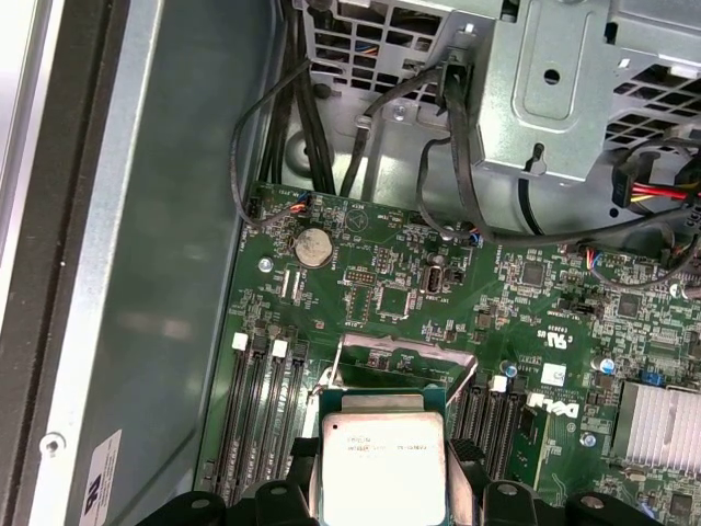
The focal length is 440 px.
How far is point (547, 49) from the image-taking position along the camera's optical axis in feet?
0.515

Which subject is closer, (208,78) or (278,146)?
(208,78)

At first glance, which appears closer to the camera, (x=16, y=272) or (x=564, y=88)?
(x=16, y=272)

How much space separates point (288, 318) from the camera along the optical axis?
23.6cm

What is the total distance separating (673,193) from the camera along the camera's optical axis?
0.193 meters

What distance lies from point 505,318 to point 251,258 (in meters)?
0.144

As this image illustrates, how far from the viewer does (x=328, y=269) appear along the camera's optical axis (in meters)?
0.236

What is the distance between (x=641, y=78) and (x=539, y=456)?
0.574ft

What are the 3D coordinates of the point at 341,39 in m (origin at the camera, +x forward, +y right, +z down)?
(0.196, -0.003, -0.104)

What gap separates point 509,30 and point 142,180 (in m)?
0.136

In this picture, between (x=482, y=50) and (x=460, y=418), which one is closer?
(x=482, y=50)

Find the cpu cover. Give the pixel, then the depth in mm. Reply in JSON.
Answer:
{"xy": [408, 365], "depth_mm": 238}

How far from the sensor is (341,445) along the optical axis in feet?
0.486

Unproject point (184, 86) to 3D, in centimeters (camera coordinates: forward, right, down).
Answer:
(12.5, -4.8, -5.3)

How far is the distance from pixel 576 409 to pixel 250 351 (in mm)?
185

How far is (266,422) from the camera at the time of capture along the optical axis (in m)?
0.234

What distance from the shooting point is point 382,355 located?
237mm

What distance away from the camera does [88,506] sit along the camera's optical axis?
0.120 meters
